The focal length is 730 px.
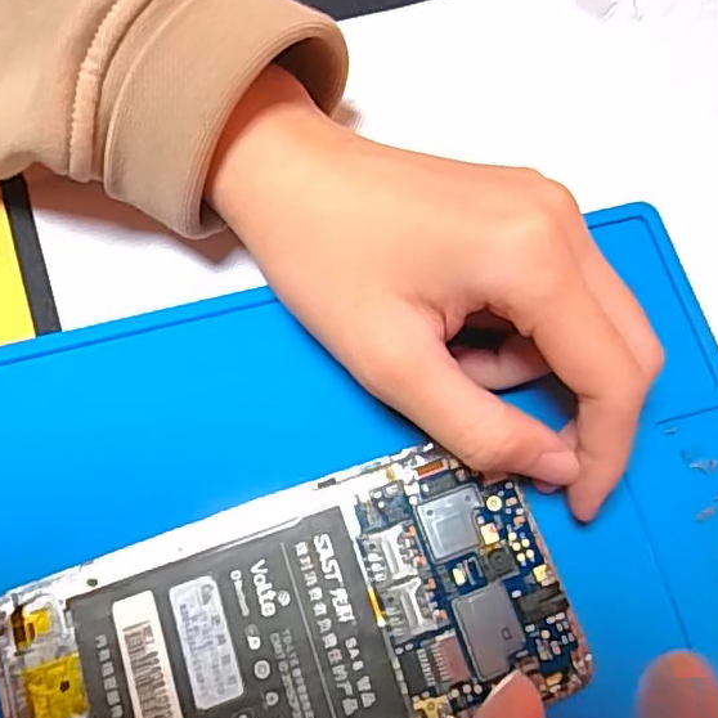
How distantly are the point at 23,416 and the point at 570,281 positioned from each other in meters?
0.156

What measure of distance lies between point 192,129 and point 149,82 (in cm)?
1.6

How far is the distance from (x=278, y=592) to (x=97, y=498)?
59mm

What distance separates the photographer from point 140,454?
0.706 feet

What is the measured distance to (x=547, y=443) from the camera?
18.2 cm

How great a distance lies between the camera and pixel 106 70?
18.1 cm

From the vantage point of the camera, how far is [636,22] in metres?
0.259

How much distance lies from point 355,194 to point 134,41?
6.8cm

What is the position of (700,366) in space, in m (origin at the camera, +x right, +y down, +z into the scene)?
(0.102, 0.002, 0.220)

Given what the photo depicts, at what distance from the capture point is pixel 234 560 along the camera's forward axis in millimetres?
198

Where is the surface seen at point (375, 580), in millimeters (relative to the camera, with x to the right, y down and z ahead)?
(4, 57, 195)

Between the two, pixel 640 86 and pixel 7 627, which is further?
pixel 640 86

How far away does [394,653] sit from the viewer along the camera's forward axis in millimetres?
191

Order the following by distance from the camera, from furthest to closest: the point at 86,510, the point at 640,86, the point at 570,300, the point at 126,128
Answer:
the point at 640,86 > the point at 86,510 > the point at 126,128 > the point at 570,300

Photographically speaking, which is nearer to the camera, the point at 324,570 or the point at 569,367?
the point at 569,367

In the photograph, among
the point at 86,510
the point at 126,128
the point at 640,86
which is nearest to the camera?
the point at 126,128

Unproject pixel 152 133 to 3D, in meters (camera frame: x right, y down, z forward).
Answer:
(-0.053, -0.058, 0.185)

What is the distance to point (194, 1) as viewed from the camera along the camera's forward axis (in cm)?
18.3

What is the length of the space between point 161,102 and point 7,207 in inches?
3.05

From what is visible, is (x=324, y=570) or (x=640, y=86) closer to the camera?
(x=324, y=570)

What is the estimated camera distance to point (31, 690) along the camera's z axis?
187mm

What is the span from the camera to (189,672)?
19.0 centimetres

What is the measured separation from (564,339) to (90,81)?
0.133 m
